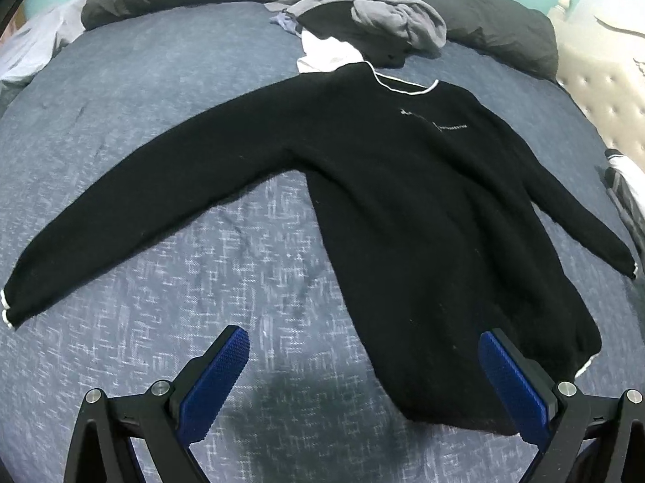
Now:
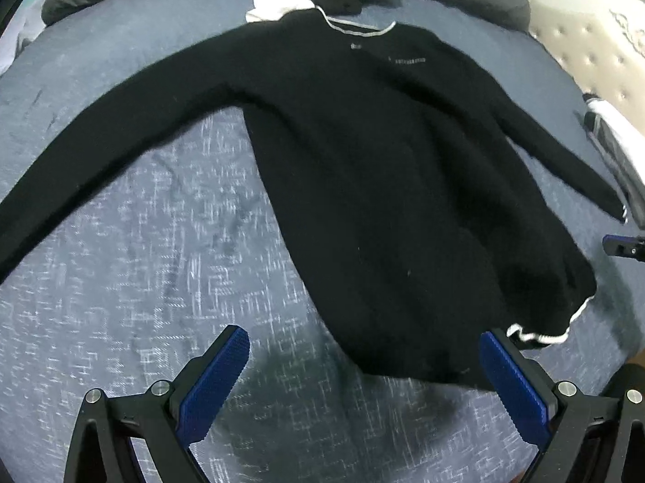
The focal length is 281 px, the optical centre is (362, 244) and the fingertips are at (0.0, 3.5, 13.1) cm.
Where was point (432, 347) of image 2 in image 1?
[461, 394]
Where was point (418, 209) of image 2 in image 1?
[459, 287]
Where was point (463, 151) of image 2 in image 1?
[498, 229]
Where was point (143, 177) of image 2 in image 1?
[210, 234]
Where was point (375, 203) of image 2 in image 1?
[424, 279]
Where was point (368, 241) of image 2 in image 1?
[418, 313]
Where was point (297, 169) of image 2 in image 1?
[358, 243]
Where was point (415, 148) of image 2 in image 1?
[458, 226]
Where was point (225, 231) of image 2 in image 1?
[295, 297]
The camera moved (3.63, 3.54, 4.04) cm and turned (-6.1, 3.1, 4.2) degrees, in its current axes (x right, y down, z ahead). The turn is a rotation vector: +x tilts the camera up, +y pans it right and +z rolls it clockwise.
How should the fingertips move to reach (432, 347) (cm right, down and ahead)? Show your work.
Match in image 1: (461, 394)
Lens distortion: too large to triangulate
Estimated depth ≈ 18.3 cm
Right of the camera ≈ 4.9 cm
Down from the camera ≈ 7.2 cm
From the fingertips = (right, down, depth) - fingertips = (4.9, 7.2, 18.3) - (0.0, 3.5, 13.1) = (4.9, 3.7, 5.2) cm
Between the fingers? no
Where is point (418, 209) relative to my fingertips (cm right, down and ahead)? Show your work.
Match in image 1: (459, 287)
Lens distortion: small
Corrected for the turn = (459, 287) rotated by (6.1, -3.1, -4.2) degrees = (443, 250)
Disparity in y = 250 - 209 = 41 px
Pixels from centre = 250 - 244 = 6 px
Depth = (focal length · move down - pixels from centre · move ahead) / disparity = (281 · 3.54 - 6 · 4.04) / 41 = (994.74 - 24.24) / 41 = 970.5 / 41 = 23.7 cm
Right of the camera = (x - centre x) · depth / focal length = (418 - 362) · 23.7 / 281 = 4.7 cm
Down from the camera = (y - centre y) · depth / focal length = (209 - 244) · 23.7 / 281 = -3.0 cm
From the fingertips = (right, down, depth) - fingertips = (4.7, -3.0, 23.7) - (0.0, 3.5, 13.1) = (4.7, -6.5, 10.6) cm
Between the fingers? no
